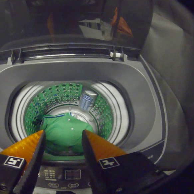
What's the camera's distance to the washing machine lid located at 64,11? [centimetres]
From where the picture was taken, the washing machine lid located at 64,11 is about 12.6 centimetres away.
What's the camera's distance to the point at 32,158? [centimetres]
From where the picture was taken, the point at 32,158 is about 6.9 centimetres away.
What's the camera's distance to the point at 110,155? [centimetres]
From where the picture was taken, the point at 110,155 is about 8.9 centimetres away.
